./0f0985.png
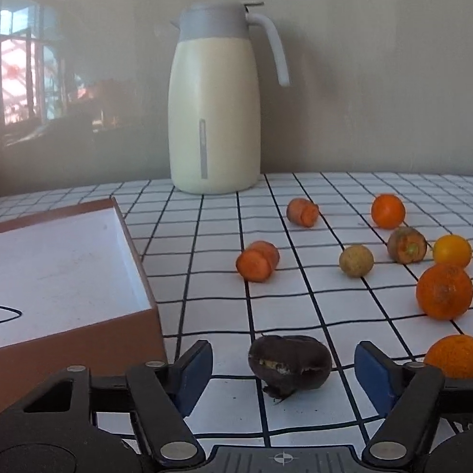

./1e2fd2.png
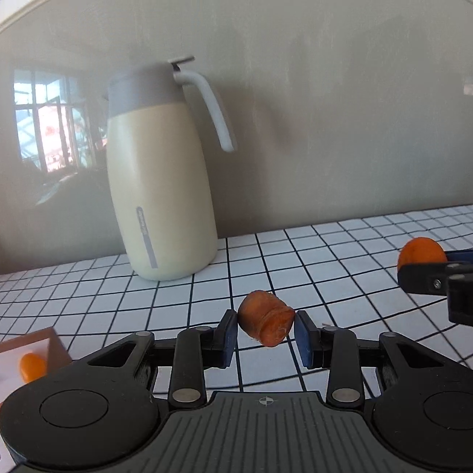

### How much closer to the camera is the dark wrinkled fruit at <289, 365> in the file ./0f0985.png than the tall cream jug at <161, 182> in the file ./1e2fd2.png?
4.8 in

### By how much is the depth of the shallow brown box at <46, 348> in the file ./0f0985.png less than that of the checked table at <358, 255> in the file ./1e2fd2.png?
8.6 in

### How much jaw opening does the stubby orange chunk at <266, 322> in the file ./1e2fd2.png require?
1.2 in

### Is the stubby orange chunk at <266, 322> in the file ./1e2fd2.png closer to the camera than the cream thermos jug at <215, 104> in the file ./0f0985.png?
yes

